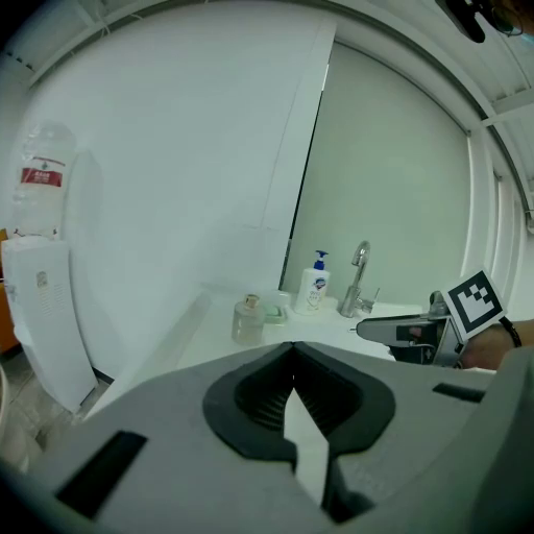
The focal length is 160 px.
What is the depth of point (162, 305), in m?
0.475
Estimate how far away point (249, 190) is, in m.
0.461
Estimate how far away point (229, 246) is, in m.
0.481
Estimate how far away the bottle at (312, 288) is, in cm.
48.0
